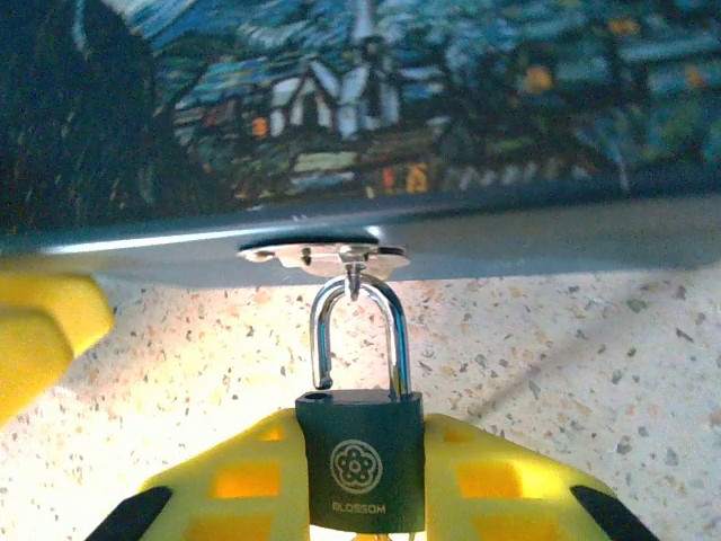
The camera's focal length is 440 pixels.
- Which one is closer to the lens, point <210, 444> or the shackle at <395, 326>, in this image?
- the shackle at <395, 326>
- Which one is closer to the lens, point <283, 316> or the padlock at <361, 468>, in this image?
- the padlock at <361, 468>
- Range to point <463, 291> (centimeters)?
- about 12.3 centimeters
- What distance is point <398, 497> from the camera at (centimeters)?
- about 8.1 centimeters
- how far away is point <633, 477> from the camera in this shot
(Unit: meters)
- about 0.104 meters
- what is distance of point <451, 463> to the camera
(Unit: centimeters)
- about 6.9 centimeters
